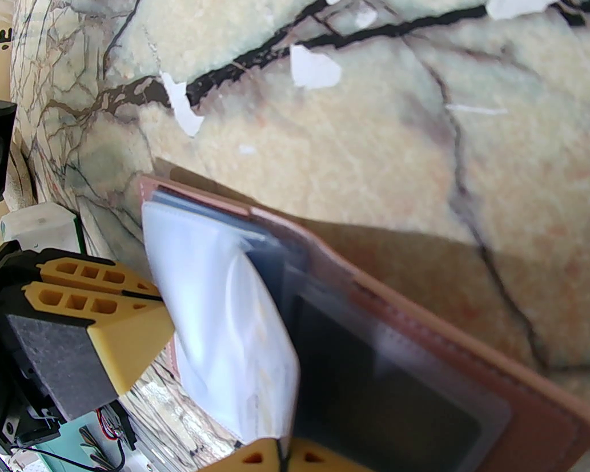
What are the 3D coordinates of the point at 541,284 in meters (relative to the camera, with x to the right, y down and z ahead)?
(0.048, 0.009, 0.062)

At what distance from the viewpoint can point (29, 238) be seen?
20.5cm

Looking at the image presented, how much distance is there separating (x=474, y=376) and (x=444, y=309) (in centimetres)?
1.7

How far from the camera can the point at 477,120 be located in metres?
0.063

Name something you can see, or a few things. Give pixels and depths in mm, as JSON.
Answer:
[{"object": "dark card", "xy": [391, 384], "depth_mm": 85}]

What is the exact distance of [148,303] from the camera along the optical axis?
144mm

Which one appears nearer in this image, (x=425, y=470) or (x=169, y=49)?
(x=425, y=470)

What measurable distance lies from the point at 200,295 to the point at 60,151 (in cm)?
20.0

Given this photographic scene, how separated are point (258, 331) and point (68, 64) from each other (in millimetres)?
213

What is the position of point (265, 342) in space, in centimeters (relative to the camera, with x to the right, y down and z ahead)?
(-0.8, 2.9, 10.3)

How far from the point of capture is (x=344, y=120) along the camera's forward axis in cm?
8.3

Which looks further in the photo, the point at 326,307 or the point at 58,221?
the point at 58,221

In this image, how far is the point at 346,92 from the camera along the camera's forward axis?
0.080 m

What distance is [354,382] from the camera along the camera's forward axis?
92 mm

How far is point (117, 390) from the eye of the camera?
13.2 cm

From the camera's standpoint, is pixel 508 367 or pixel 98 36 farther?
pixel 98 36

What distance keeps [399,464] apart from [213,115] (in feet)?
0.375

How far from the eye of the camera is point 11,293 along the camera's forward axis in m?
0.120
